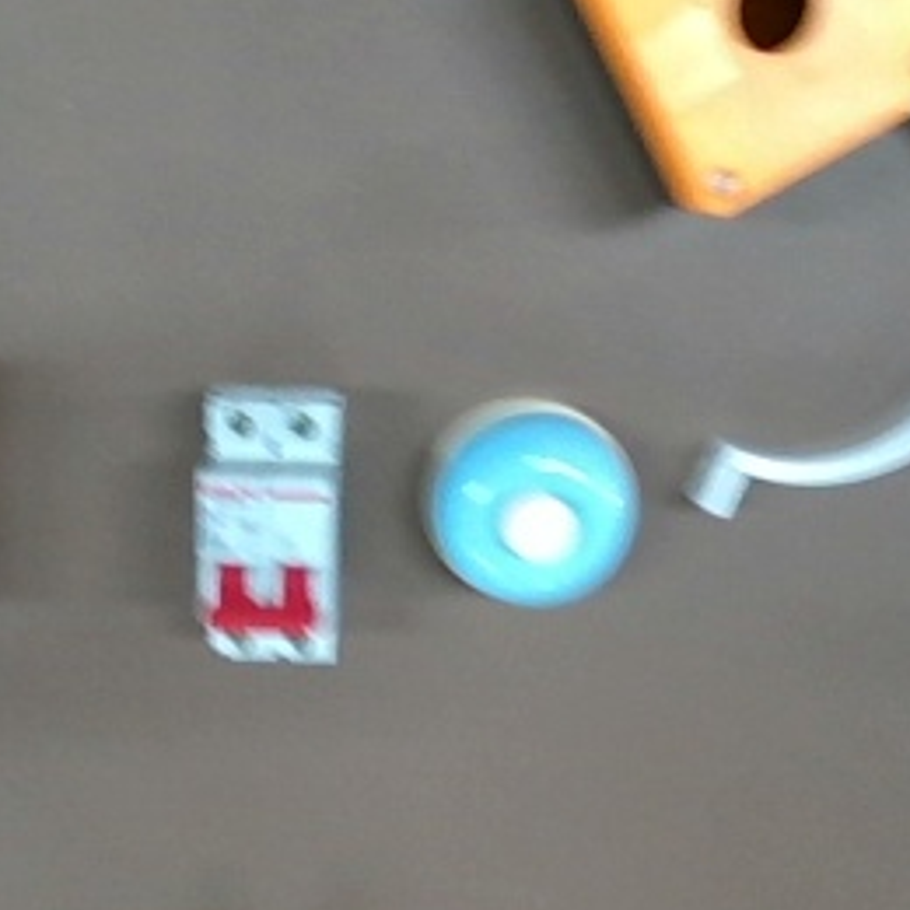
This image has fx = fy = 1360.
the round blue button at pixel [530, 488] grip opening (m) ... 0.06
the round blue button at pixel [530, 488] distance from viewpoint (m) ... 0.39
